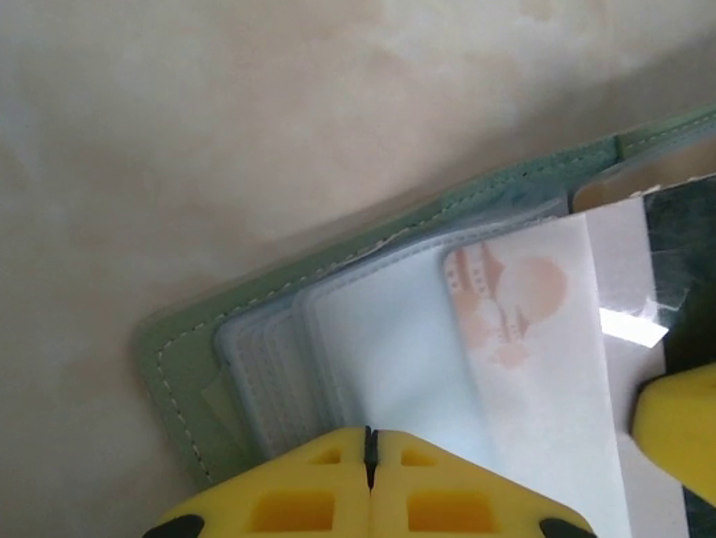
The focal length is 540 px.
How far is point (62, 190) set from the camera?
0.237 ft

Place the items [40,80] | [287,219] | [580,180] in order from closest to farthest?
[40,80]
[287,219]
[580,180]

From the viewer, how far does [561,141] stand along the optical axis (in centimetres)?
11.9

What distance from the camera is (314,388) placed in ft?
0.299

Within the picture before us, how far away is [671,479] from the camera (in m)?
0.110

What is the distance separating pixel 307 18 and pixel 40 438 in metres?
0.074

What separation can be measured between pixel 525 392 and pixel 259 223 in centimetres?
5.9

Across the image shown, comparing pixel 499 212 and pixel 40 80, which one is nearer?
pixel 40 80

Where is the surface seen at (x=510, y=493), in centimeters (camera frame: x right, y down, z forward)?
(1.9, 2.8, 6.8)

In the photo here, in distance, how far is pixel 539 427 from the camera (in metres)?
0.105

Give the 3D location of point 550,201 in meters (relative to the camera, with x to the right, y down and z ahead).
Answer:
(0.039, -0.014, 0.107)

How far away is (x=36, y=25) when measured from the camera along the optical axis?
6.8 centimetres

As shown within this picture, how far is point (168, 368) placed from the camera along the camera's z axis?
3.28 inches

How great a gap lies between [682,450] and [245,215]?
0.089 meters

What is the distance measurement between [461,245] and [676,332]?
0.143 feet

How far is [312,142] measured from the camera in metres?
0.089

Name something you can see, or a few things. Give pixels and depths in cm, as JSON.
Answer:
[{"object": "sage-green folding card holder", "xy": [184, 368], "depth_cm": 8.4}, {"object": "marbled desk", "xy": [212, 92], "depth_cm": 8.0}, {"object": "thin white plastic credit card", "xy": [542, 326], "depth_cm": 9.8}]

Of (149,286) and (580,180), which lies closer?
(149,286)
